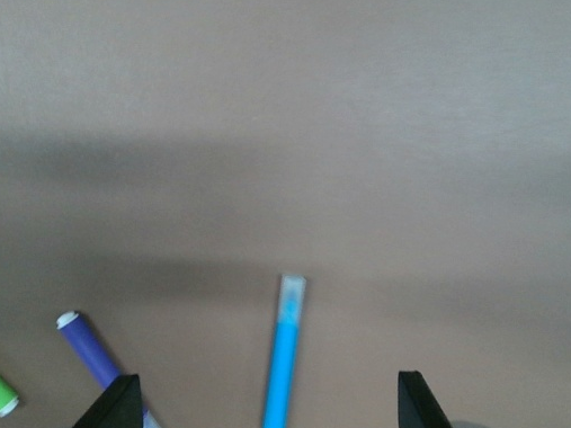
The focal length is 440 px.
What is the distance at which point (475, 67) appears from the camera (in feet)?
0.922

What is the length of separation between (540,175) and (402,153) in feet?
0.317

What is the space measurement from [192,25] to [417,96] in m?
0.153

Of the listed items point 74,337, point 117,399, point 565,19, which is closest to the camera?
point 117,399

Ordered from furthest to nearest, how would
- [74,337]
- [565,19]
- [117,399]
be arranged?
[74,337] → [565,19] → [117,399]

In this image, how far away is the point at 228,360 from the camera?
327 millimetres

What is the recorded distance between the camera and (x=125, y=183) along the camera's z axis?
0.993ft

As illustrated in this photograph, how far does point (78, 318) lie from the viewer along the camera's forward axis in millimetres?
318

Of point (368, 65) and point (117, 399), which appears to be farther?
point (368, 65)

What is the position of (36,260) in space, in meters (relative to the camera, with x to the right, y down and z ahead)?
(-0.178, 0.034, 0.316)

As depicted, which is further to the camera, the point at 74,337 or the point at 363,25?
the point at 74,337

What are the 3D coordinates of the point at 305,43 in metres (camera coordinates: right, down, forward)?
(0.013, -0.110, 0.282)

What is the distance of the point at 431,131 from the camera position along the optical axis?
0.951 feet

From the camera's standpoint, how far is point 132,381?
0.143 m

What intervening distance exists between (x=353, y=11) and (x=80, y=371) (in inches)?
12.69

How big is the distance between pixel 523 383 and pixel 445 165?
18.1 centimetres

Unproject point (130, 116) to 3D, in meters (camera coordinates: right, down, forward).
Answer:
(-0.103, -0.065, 0.294)

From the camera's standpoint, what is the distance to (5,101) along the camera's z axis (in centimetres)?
29.5

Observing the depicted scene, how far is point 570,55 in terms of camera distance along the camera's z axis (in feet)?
0.911

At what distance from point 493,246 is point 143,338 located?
264mm

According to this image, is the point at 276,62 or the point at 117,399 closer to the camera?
the point at 117,399

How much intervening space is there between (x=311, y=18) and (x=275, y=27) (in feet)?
0.078

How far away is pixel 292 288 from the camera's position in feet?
1.019
